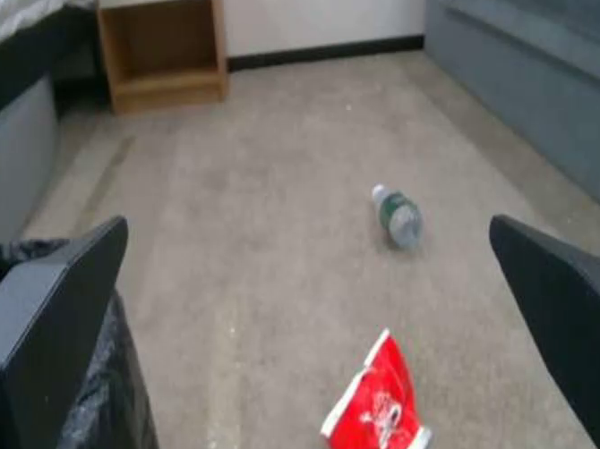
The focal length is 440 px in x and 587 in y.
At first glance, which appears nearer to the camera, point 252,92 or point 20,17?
point 20,17

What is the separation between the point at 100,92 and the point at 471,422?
164.6 cm

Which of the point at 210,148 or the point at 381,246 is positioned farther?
the point at 210,148

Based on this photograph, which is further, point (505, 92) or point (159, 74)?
point (159, 74)

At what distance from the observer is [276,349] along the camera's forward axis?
2.154ft

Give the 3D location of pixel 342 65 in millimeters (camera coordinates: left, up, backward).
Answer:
(-166, 477, -1771)

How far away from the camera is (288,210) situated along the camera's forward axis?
0.95m

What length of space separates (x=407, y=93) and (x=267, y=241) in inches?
31.94

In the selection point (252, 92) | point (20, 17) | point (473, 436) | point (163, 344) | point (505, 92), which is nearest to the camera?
point (473, 436)

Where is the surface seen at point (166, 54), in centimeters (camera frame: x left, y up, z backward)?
(53.7, 51.1, -171.5)

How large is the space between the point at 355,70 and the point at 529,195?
90.5cm

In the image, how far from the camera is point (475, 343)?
25.47 inches

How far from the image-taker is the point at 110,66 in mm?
1454

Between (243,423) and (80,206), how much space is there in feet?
2.24

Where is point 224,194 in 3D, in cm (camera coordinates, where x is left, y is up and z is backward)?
(18.0, 5.3, -102.6)

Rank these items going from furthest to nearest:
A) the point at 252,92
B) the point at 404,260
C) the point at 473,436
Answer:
the point at 252,92 > the point at 404,260 > the point at 473,436

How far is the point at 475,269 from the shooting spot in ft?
2.54

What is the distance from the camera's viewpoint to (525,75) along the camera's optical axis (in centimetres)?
108.2

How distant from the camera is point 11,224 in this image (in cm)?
90.8

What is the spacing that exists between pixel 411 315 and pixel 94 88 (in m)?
1.54

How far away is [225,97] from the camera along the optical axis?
1539mm

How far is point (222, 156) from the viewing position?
1186 mm

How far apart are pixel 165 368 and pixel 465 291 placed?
48.2cm
